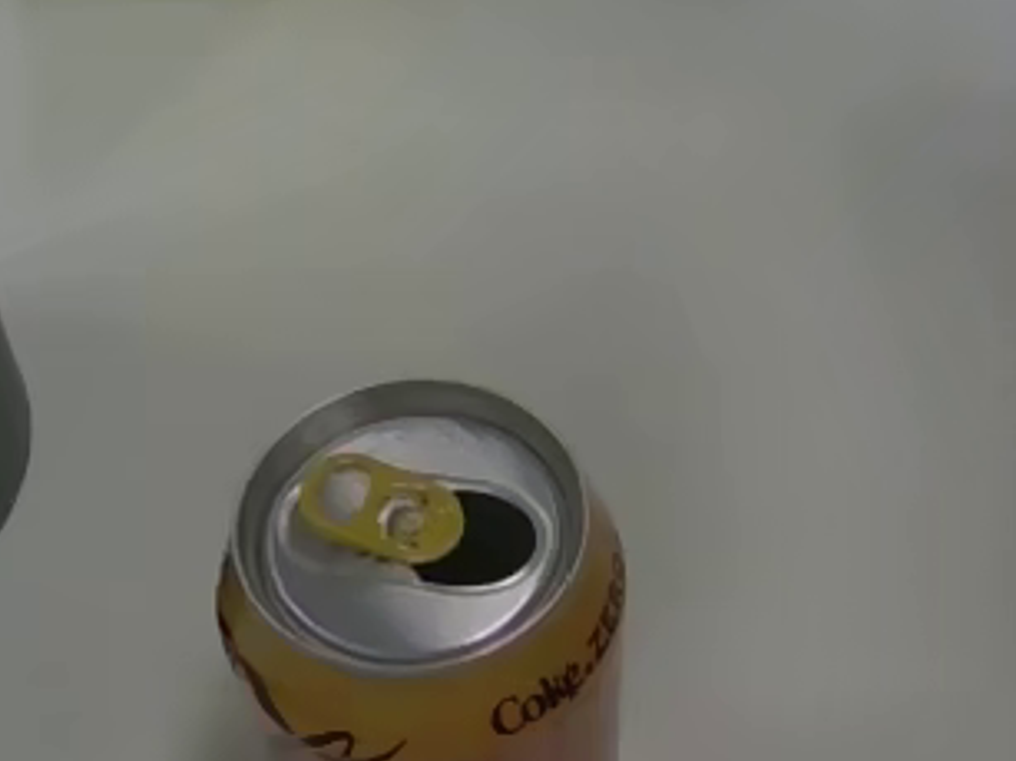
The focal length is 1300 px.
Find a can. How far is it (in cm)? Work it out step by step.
Position in the image: (431, 636)
Edge pixels: (239, 671), (620, 671)
Size in the image = 620 - 239 = 381 px
True size: about 5.9 cm
Distance = focal length * true size / size in the image = 1300 * 5.9 / 381 = 20.1 cm
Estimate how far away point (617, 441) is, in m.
0.362
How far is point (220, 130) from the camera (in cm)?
45.5
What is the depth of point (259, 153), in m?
0.446
